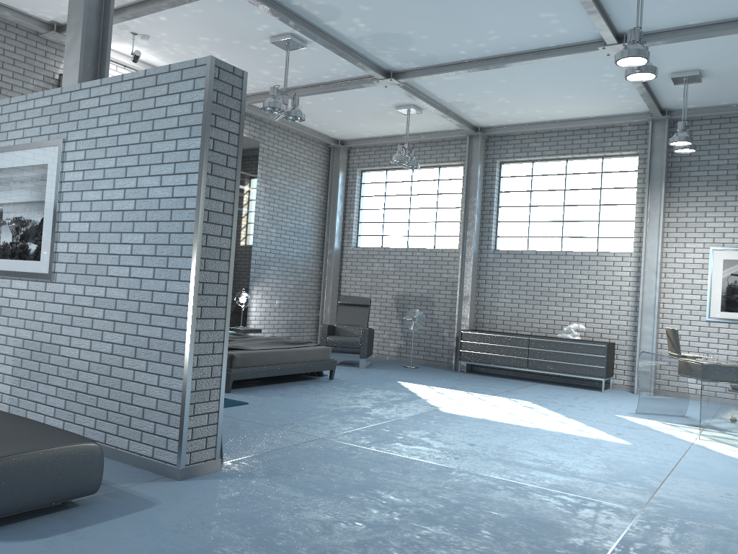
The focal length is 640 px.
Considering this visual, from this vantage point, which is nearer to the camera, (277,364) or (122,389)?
(122,389)

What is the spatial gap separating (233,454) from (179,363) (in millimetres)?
926

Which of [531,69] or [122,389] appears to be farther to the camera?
[531,69]

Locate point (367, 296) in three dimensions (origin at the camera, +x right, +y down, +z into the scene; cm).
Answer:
(-3, 37, 1181)

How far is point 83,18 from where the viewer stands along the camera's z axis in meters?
4.60

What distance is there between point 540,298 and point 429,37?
185 inches

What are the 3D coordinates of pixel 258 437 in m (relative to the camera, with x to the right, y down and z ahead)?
(-0.85, 1.23, 4.91)

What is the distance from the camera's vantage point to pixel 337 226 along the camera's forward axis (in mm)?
11965

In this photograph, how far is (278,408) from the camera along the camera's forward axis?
613cm

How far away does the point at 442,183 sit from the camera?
446 inches

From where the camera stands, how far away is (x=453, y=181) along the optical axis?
36.7ft

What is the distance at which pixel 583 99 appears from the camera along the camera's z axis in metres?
8.76

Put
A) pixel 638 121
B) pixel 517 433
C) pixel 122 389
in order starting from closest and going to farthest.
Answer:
pixel 122 389
pixel 517 433
pixel 638 121

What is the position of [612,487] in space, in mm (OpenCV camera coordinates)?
(1588, 1376, 4173)

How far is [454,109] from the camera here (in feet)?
31.5

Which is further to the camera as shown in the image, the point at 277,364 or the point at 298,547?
the point at 277,364

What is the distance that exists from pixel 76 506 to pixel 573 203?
860 cm

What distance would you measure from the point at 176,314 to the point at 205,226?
0.56 meters

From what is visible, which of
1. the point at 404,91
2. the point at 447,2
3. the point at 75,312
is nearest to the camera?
the point at 75,312

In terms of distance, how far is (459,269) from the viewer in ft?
34.4

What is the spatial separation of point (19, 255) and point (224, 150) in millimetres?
2032

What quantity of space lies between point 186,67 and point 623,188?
7.57 metres

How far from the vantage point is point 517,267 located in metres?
10.3
